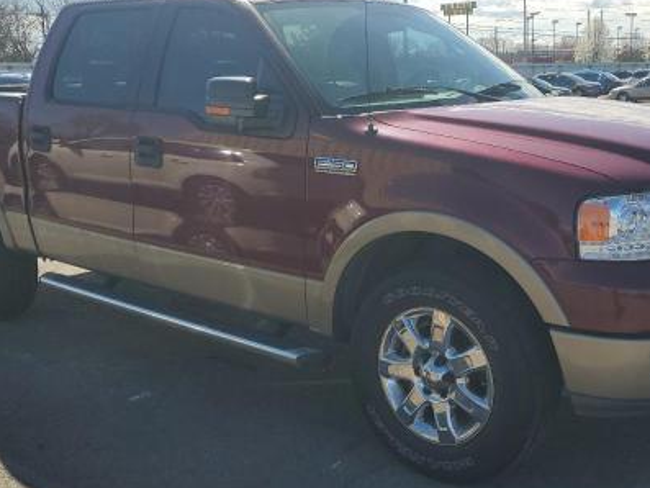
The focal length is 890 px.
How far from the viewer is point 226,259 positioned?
4.30 metres

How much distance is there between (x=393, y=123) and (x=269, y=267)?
0.90 meters

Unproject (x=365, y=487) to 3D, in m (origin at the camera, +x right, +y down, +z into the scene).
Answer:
(0.17, 1.00, 3.67)

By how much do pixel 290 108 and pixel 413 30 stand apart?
1.17 meters

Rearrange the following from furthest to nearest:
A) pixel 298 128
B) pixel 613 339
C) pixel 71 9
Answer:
pixel 71 9 → pixel 298 128 → pixel 613 339

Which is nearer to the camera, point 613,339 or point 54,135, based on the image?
point 613,339

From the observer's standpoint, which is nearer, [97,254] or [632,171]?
[632,171]

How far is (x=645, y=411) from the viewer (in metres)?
3.19

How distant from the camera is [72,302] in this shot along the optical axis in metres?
6.69

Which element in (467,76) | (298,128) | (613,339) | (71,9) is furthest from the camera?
(71,9)

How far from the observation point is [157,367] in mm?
5211

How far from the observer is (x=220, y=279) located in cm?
438

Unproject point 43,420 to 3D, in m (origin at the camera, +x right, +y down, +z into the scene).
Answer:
(-1.40, 0.87, 4.50)

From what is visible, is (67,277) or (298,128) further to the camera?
(67,277)

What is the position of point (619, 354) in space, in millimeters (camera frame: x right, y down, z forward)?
(1027, 385, 3077)

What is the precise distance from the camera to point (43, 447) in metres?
4.18

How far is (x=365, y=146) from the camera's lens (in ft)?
12.1

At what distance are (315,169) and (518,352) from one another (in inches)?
47.1

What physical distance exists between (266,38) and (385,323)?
1495 millimetres

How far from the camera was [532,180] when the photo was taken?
10.6ft

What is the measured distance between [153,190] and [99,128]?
56 centimetres

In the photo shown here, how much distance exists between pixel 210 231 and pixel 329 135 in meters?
0.87

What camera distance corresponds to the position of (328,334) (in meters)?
4.04
